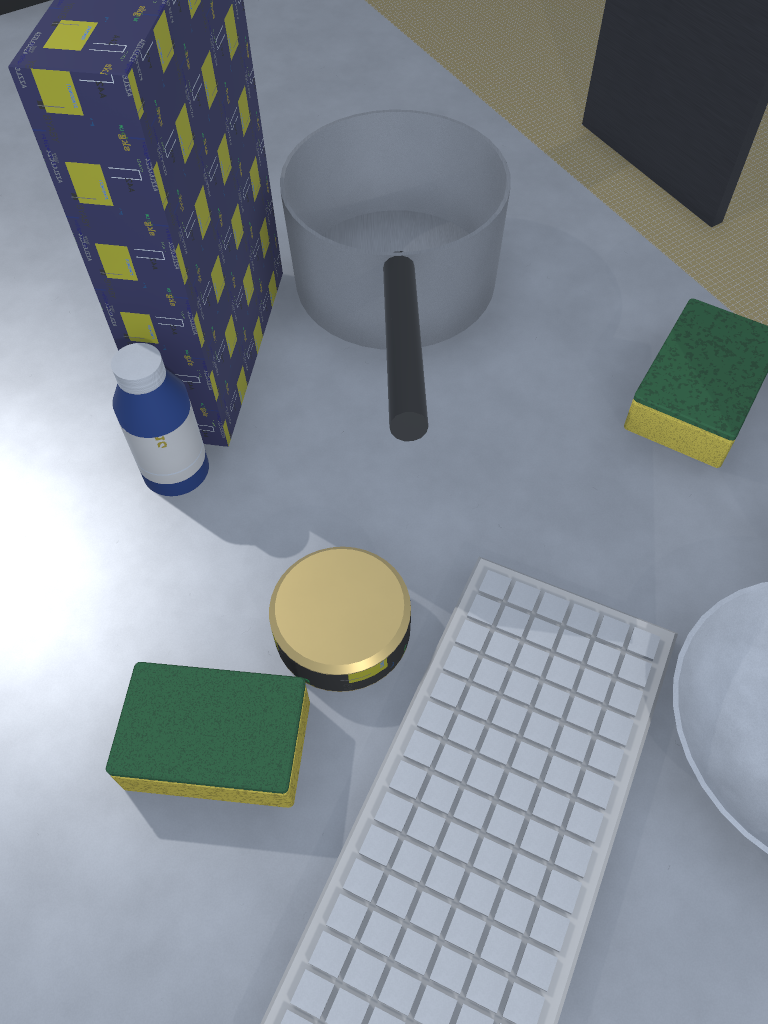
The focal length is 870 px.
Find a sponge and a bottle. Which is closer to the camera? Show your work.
Sponge: at (702, 383), depth ~ 60.0 cm
Bottle: at (158, 421), depth ~ 53.6 cm
Comparison: 53.6 < 60.0
Answer: bottle
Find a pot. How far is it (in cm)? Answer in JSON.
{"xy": [393, 208], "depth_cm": 75.6}
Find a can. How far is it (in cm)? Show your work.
Location: (341, 618)
Endpoints: (340, 547), (340, 691)
Size in pixels = 691 - 547 = 144 px
True size ~ 8.7 cm
Depth = focal length * true size / size in pixels = 870 * 8.7 / 144 = 52.6 cm
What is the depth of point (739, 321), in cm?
63.2
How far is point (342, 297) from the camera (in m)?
0.64
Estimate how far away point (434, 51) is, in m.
2.15
